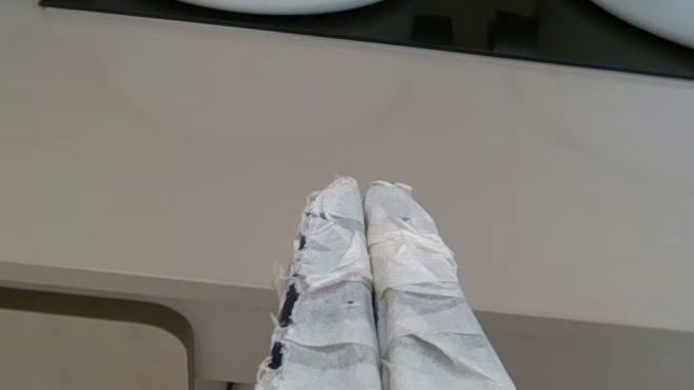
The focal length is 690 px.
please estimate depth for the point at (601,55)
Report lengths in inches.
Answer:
around 22.9 in
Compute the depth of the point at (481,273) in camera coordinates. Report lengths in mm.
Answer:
around 368 mm
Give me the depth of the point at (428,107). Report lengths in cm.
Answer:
around 48.7 cm
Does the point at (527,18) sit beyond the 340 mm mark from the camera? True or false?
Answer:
true
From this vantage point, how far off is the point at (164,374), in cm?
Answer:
around 37.1 cm
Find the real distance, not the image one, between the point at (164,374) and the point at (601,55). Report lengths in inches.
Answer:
around 16.9 in
